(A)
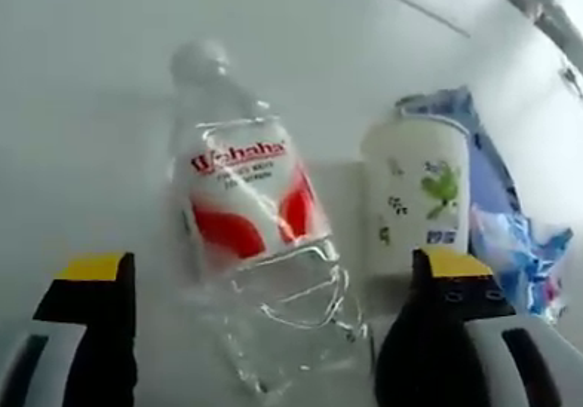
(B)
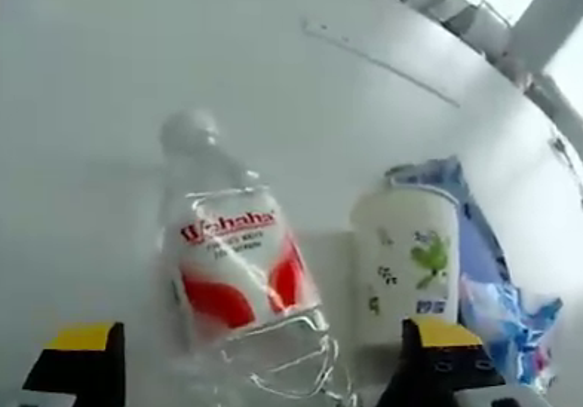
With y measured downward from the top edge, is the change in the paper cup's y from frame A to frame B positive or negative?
positive
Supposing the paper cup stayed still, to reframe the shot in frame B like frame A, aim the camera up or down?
down
